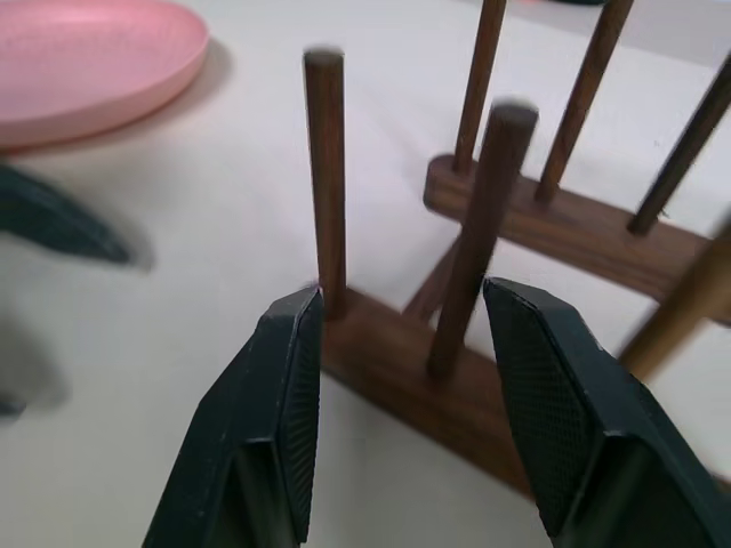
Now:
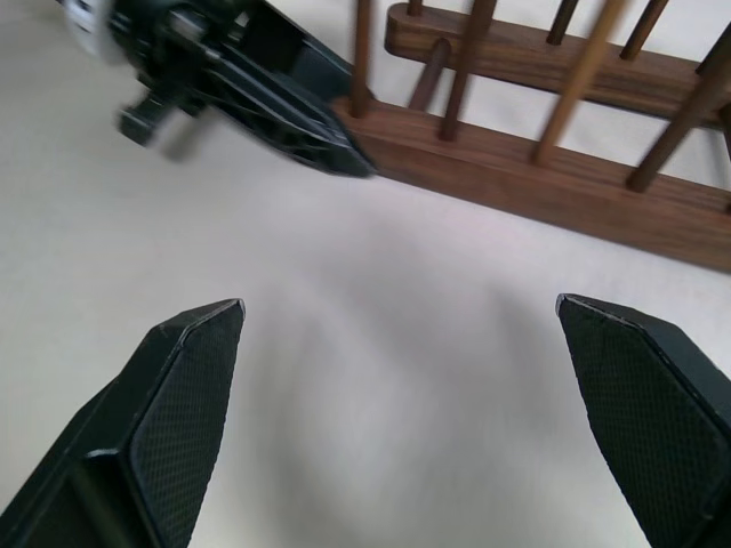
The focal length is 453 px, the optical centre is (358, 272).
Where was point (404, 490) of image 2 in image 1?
out of view
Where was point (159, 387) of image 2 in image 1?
on the gripper
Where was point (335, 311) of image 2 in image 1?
out of view
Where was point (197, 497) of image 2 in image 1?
on the gripper
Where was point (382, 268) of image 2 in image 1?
out of view
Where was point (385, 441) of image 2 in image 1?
out of view
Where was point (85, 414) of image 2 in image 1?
on the gripper
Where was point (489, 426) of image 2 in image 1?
out of view
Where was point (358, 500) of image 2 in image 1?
out of view
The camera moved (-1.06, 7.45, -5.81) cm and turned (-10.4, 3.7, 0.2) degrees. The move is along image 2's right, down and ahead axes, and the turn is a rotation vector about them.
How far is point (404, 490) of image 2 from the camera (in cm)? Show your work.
Same point in image 1: out of view, so can't triangulate
Depth: about 12.9 cm
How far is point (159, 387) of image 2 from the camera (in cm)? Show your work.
Same point in image 1: it moves with the camera, so can't triangulate
Depth: about 6.4 cm
